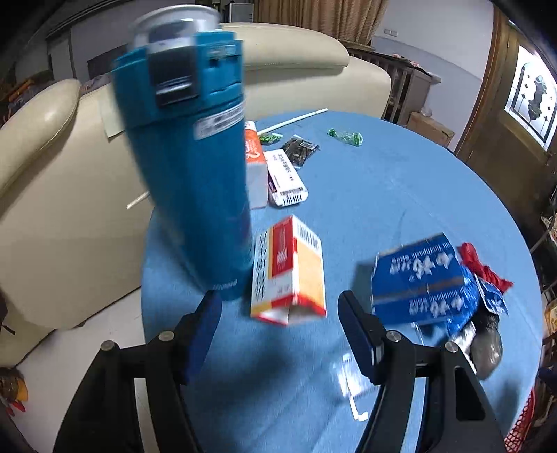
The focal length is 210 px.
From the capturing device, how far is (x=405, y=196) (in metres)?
0.319

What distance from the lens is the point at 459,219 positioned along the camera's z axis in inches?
11.78

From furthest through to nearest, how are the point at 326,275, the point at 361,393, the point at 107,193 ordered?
1. the point at 107,193
2. the point at 326,275
3. the point at 361,393

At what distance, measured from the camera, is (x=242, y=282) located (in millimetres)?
188

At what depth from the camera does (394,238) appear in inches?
10.26

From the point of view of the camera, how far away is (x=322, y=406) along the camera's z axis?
14.3 cm

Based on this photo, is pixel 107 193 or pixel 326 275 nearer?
pixel 326 275

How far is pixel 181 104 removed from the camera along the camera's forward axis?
60 mm

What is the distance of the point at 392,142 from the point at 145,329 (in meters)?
0.604

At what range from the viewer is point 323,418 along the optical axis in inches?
5.33

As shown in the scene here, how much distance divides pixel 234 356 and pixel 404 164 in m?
0.467

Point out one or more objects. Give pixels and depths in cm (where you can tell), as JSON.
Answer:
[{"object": "round blue table", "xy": [383, 195], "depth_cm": 31.3}, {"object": "crumpled red-and-white carton", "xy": [289, 275], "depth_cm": 15.0}, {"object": "blue packet", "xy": [425, 282], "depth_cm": 14.8}, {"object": "smooth bottle", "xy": [195, 167], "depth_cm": 8.8}, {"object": "cream sofa", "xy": [63, 181]}]

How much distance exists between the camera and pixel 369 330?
7.9 centimetres

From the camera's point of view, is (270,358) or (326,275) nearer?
(270,358)

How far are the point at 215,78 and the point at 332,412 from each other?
0.237m

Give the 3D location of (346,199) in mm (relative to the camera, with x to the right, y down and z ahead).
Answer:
(101, -58, 299)

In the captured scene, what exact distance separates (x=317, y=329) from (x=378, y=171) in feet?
1.007

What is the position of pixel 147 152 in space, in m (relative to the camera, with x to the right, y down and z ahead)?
(-0.059, -0.039, 0.078)
